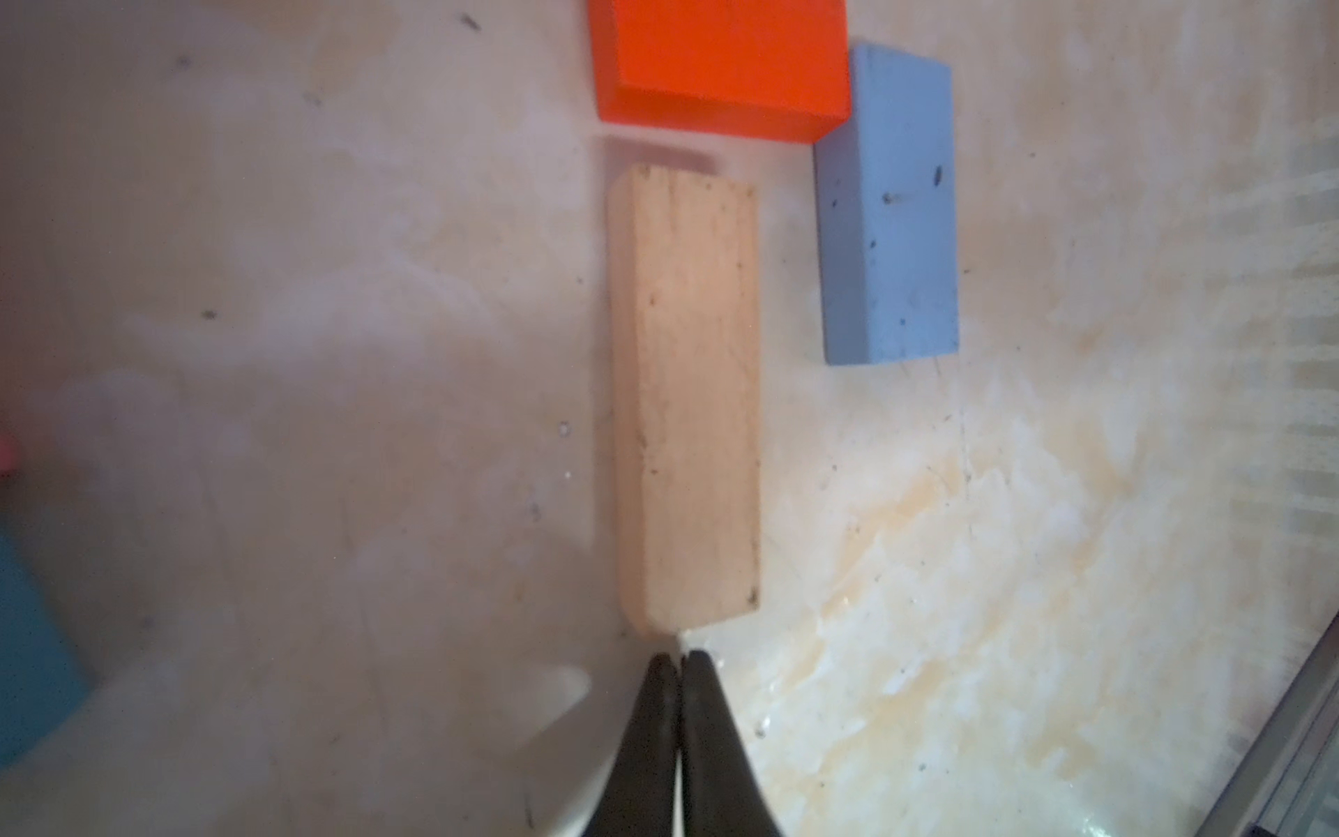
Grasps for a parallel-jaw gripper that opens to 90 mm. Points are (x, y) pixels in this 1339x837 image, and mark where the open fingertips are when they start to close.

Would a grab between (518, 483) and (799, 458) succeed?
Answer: Yes

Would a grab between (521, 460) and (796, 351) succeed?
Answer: Yes

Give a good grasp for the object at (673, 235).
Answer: [[550, 409], [776, 400]]

